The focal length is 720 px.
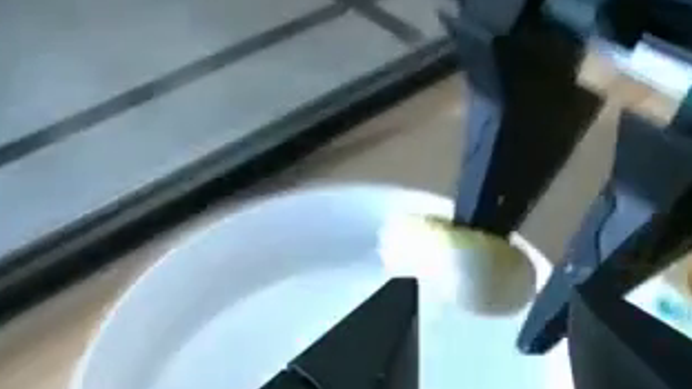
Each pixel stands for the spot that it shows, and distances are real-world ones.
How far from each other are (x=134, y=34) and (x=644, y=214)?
7.431 feet

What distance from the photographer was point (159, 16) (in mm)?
2342

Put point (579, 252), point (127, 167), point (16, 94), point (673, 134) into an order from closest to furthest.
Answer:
point (673, 134), point (579, 252), point (127, 167), point (16, 94)

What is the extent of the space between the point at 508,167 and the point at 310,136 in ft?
0.70

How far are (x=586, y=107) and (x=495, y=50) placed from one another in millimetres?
47

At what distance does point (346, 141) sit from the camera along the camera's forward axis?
16.44 inches

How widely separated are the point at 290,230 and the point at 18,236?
1.47 metres

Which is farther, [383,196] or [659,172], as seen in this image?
[383,196]

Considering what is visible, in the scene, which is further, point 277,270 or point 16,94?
point 16,94

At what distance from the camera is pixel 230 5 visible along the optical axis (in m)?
2.38

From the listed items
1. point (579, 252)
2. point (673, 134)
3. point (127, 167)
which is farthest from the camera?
point (127, 167)

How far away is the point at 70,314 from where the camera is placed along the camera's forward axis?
13.22 inches

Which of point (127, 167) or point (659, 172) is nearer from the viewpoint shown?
point (659, 172)

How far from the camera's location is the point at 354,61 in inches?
83.58

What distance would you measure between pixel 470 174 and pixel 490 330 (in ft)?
0.38

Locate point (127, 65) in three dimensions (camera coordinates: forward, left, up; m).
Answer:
(2.136, 0.605, 0.365)

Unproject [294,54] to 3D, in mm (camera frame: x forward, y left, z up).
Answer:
(2159, 141, 412)

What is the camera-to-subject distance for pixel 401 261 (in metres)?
0.21

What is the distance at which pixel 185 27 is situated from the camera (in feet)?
7.52

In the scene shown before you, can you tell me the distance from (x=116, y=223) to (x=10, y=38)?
214.4 centimetres

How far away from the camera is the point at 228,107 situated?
1.98 m

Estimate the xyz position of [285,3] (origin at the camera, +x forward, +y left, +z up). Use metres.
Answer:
(2.388, 0.185, 0.621)

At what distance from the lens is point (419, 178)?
0.39m
